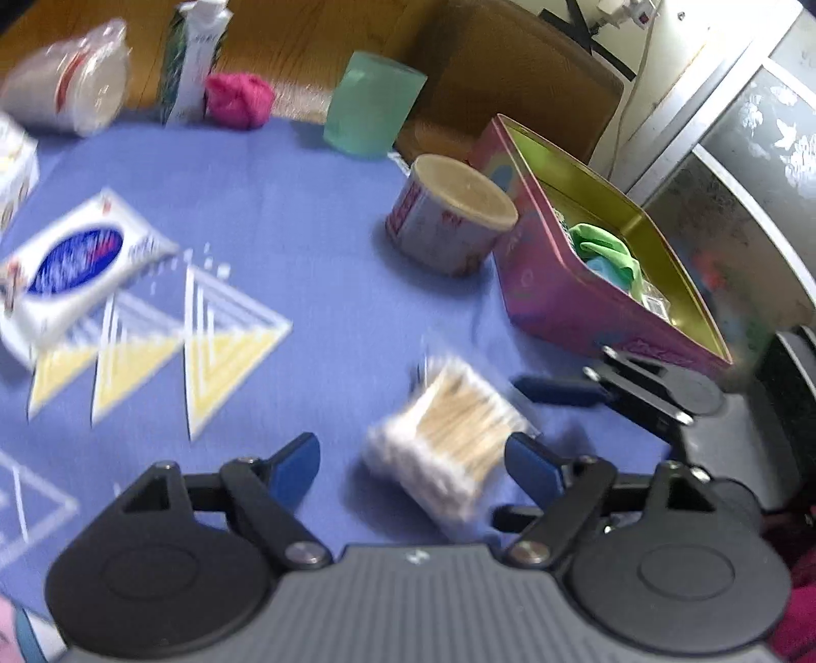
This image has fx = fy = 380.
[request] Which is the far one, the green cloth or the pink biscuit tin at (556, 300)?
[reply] The green cloth
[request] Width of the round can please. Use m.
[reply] Roughly 0.074m
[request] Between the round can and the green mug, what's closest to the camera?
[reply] The round can
